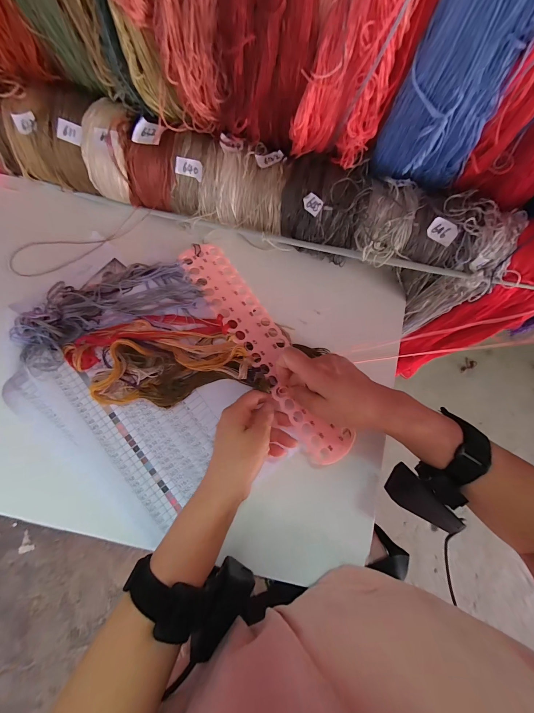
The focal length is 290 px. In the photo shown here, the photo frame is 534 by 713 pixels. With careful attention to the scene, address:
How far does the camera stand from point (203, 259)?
1.151 feet

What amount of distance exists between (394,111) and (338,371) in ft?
0.725

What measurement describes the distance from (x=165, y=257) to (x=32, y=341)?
171 millimetres

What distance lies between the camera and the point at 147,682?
20.4cm

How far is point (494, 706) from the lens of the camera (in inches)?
6.02

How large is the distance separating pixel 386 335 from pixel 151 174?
1.044ft

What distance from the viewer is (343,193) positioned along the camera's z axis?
0.279 m

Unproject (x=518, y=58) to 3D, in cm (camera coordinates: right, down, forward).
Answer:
(16.0, -18.9, 18.5)

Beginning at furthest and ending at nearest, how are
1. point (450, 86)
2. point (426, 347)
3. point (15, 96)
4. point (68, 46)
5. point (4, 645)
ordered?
point (4, 645)
point (426, 347)
point (15, 96)
point (68, 46)
point (450, 86)

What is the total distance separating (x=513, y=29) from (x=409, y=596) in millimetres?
396

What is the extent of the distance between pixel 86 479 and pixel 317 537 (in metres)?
0.259

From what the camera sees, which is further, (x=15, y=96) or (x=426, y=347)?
(x=426, y=347)

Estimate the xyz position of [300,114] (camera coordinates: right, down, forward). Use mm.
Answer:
(28, -200, 241)

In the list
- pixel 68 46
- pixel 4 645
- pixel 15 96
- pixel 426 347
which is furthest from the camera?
pixel 4 645

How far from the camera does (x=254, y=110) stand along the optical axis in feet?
0.827

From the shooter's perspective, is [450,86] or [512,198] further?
[512,198]

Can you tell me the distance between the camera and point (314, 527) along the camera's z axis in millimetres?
320

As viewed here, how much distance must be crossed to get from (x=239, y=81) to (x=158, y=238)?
0.602ft

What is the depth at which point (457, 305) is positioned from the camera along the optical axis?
1.121 feet

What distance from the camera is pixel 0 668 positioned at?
3.432ft

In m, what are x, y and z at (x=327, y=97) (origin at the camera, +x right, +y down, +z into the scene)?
(0.048, -0.205, 0.231)

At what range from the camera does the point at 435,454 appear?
0.830 ft

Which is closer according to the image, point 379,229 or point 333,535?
point 379,229
